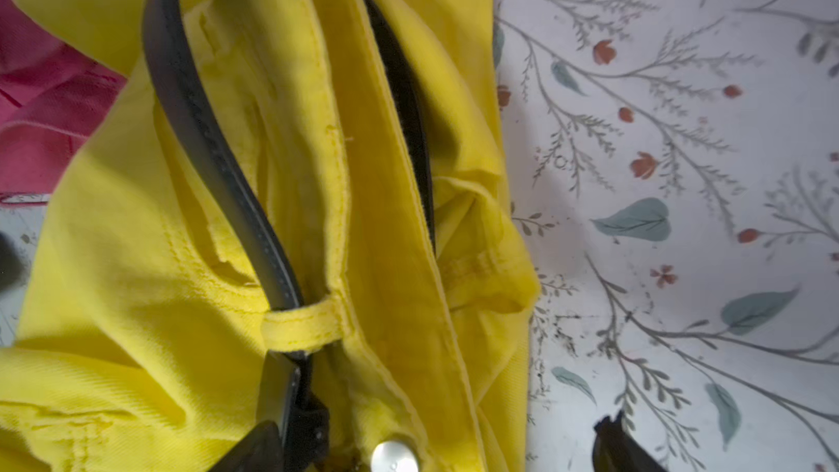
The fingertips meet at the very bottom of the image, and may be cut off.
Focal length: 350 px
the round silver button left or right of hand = left
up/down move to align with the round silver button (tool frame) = down: 2.0 centimeters
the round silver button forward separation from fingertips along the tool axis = 0.7 centimeters
